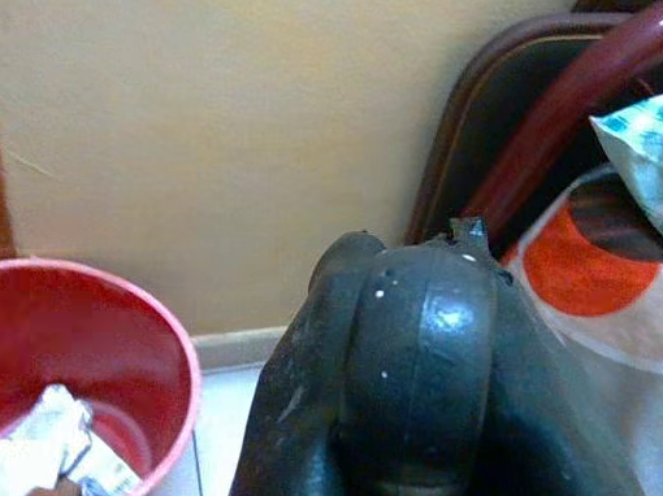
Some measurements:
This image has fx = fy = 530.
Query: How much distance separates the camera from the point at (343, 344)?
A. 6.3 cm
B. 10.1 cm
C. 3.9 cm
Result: A. 6.3 cm
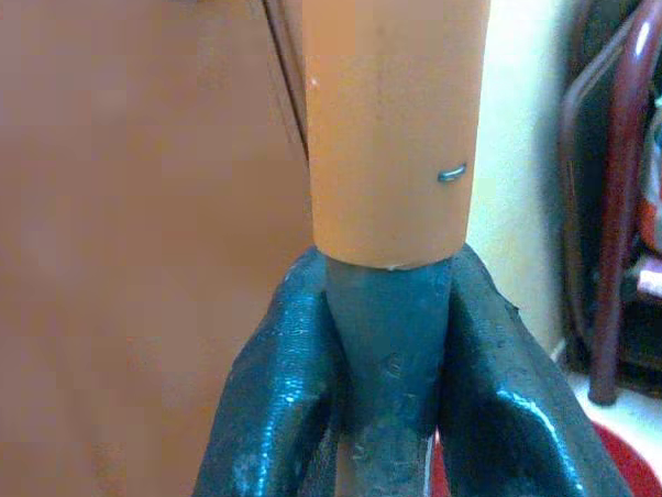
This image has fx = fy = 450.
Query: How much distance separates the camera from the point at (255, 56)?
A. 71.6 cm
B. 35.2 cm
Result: B. 35.2 cm
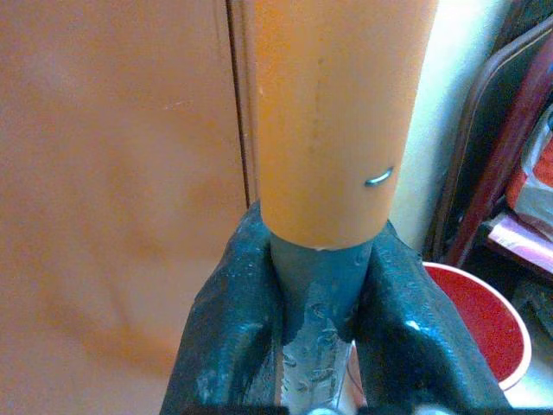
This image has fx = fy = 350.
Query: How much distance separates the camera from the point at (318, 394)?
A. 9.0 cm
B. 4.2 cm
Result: A. 9.0 cm
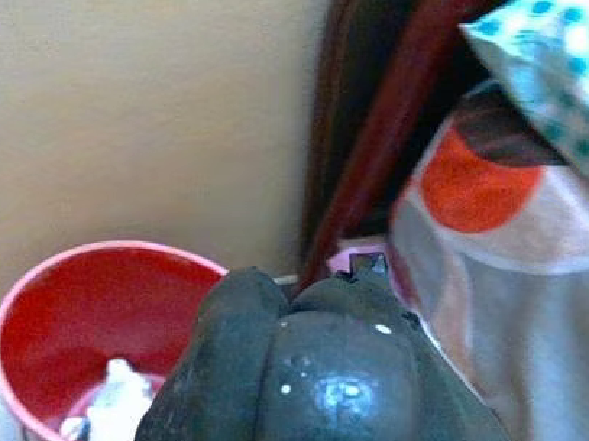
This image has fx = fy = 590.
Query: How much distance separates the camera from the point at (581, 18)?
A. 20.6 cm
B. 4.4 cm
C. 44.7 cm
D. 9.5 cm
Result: C. 44.7 cm
